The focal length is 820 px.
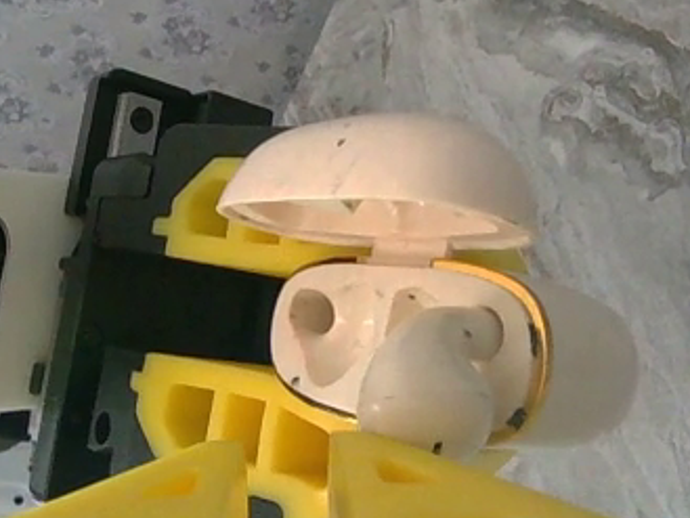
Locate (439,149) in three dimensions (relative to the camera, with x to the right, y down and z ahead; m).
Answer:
(0.011, -0.013, 0.099)

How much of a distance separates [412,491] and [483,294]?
35mm

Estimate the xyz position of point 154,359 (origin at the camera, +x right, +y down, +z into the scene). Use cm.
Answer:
(-3.4, 1.8, 14.6)

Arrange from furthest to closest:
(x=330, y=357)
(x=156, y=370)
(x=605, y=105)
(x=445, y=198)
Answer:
(x=605, y=105), (x=156, y=370), (x=330, y=357), (x=445, y=198)

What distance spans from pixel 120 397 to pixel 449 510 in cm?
9.1

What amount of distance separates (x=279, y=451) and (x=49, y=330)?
0.065 metres

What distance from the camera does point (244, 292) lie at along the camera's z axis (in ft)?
0.516

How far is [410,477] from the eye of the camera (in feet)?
0.277

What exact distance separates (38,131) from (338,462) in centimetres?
69.0

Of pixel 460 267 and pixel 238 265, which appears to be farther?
pixel 238 265

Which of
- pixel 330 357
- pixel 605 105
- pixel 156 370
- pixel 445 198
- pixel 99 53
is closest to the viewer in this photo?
pixel 445 198

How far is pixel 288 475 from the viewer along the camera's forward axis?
12.8cm

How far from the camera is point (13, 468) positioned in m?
0.468

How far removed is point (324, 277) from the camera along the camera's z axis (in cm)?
11.8

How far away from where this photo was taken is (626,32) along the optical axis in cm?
43.4

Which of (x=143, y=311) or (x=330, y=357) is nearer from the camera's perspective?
(x=330, y=357)

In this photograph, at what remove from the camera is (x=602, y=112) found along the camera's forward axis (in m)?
0.437

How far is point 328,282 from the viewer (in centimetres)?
11.8

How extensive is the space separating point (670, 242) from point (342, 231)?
0.311 m

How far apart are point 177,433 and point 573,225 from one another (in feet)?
1.090

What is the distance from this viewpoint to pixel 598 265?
420 millimetres

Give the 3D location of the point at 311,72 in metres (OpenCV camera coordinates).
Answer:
(-0.030, -0.165, 0.711)

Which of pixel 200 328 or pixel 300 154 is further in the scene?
pixel 200 328
